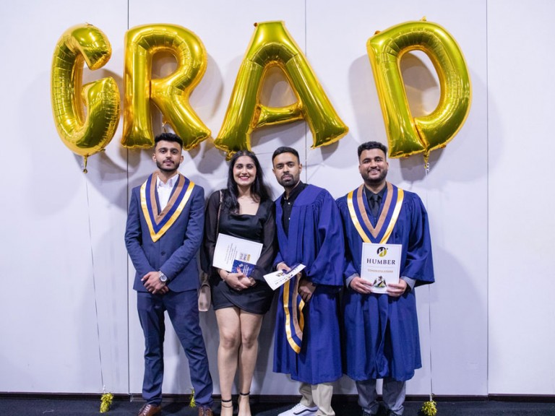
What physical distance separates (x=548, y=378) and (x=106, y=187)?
134 inches

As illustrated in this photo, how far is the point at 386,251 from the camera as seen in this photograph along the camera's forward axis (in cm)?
212

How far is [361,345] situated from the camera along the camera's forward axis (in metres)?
2.12

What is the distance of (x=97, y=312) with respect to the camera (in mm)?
2732

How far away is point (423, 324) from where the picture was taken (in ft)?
8.57

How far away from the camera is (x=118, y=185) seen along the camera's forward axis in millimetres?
2693

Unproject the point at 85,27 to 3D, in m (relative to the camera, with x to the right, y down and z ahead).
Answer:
(-1.24, -1.17, 2.42)

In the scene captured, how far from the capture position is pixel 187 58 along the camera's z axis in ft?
8.05

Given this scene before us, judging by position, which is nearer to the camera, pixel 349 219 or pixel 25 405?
pixel 349 219

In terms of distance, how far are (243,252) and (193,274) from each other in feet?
1.17

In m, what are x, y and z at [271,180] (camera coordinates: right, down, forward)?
(-0.04, -0.19, 2.63)

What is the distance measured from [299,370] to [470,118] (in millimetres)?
2009

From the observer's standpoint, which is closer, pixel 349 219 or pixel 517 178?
pixel 349 219

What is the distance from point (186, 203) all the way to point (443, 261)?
179 centimetres

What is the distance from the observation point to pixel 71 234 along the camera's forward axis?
9.00 feet

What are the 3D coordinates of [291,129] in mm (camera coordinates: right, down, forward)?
(99, -551, 2635)

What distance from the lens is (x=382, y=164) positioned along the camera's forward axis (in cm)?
217

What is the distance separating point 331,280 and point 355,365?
509mm

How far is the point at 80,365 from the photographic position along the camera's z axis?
9.01 ft

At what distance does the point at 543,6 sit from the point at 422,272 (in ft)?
6.86
